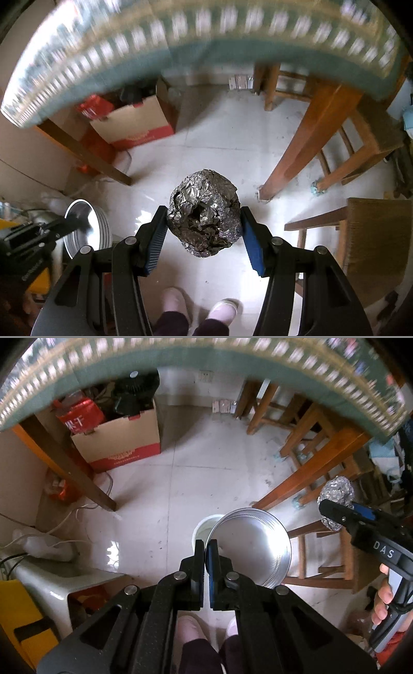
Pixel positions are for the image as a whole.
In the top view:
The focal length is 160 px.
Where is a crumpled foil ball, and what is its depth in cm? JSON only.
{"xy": [203, 217], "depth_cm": 9.9}
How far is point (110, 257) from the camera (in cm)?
6.1
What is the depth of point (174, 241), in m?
0.636
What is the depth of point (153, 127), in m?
0.747
